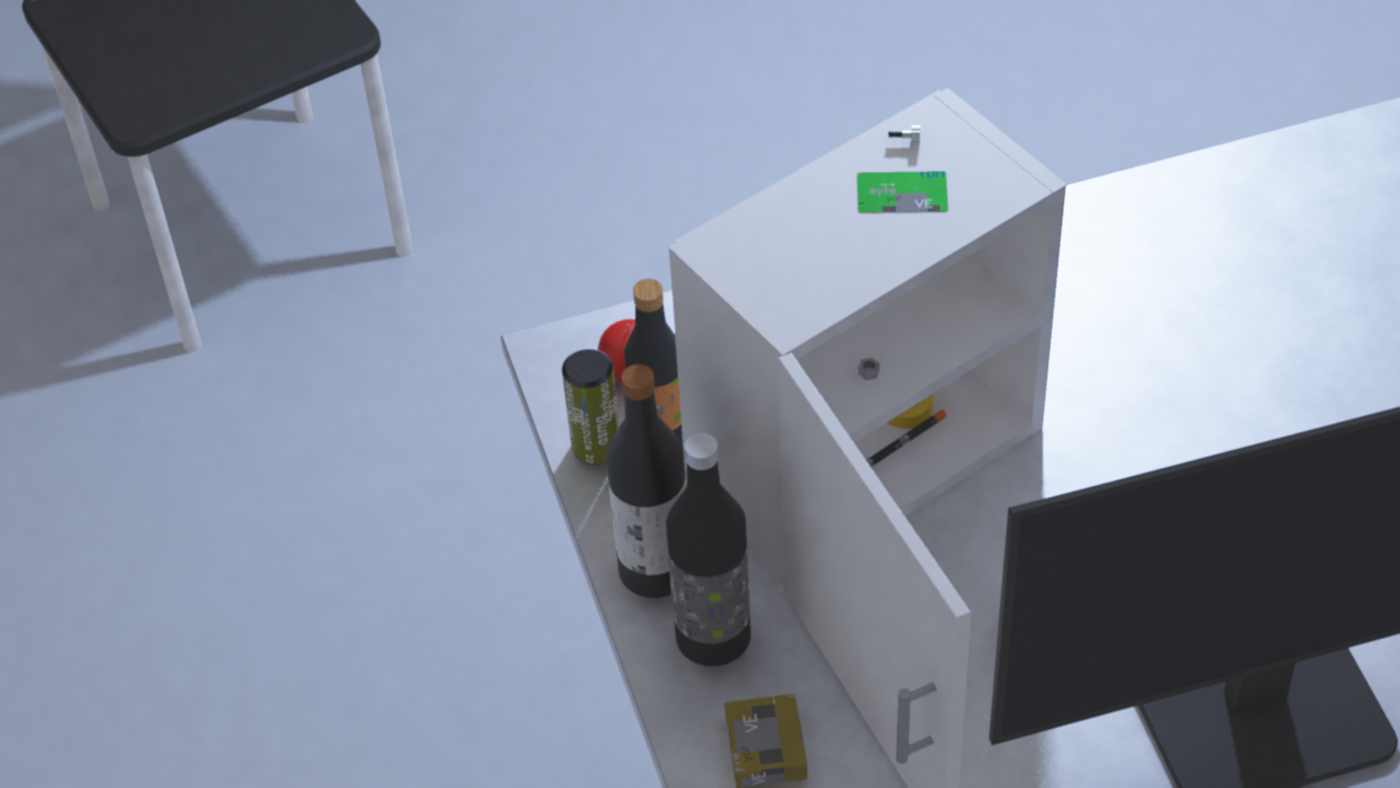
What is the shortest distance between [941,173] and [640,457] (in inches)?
15.65

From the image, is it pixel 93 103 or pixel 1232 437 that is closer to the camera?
pixel 1232 437

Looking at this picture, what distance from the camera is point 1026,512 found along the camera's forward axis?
2.076 m

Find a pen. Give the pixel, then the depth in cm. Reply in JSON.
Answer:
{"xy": [906, 438], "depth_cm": 265.8}

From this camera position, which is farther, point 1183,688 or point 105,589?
point 105,589

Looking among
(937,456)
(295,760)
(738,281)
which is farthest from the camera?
(295,760)

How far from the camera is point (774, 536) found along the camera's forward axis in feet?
8.287

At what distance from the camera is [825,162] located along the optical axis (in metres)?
2.449

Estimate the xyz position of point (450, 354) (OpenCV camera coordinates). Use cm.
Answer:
(-39.5, -6.3, 400.5)

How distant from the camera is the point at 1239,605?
7.473 feet

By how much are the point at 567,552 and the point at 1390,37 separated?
1.760 metres

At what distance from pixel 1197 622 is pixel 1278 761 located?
21.6 cm

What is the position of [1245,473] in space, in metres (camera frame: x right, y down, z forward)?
(0.458, 0.067, 2.123)

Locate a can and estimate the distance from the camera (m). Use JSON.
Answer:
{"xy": [590, 404], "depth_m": 2.605}

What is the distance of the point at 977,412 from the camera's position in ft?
8.821

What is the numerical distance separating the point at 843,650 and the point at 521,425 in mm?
1532

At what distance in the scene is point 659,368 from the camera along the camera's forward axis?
2582 millimetres

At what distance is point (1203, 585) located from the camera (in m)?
2.235

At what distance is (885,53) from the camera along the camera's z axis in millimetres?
4419
